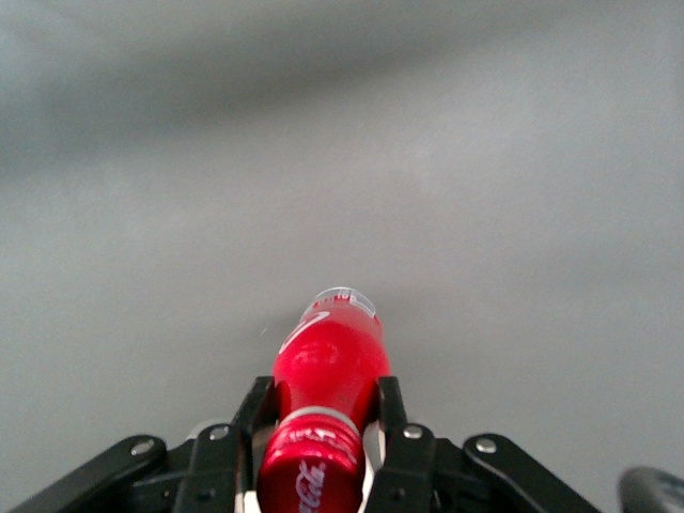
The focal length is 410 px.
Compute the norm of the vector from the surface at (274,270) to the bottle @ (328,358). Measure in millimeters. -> 364 mm
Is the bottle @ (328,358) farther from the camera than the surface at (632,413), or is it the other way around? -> the surface at (632,413)
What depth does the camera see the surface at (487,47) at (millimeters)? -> 443 mm
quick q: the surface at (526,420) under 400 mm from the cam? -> nope
